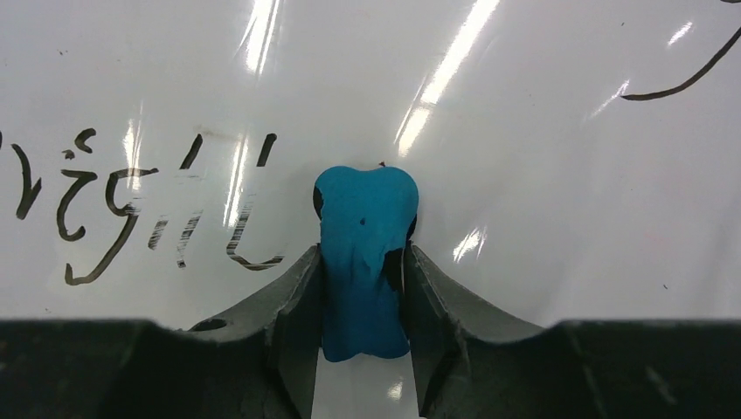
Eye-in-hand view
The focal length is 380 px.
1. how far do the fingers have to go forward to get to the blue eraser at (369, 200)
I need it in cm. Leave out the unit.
0.6
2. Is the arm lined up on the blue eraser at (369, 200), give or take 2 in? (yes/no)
Yes.
